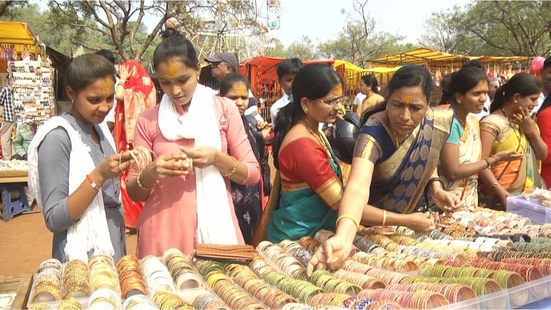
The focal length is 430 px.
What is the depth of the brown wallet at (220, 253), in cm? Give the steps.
Opposite edges: (194, 252), (254, 253)
True size ≈ 24.2 cm
Size in the image = √((254 − 194)² + (253 − 252)²) = 60 px
Depth = focal length × true size / size in the image = 430 × 24.2 / 60 = 173.4 cm
